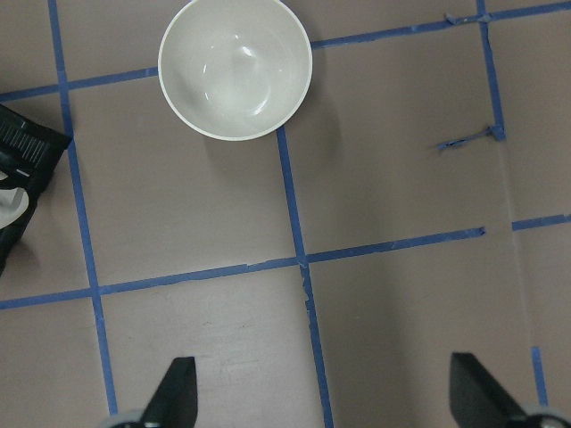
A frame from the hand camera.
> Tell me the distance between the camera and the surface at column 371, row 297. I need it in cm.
47.4
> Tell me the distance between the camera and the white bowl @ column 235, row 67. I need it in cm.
45.9
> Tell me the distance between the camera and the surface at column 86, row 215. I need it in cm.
47.6
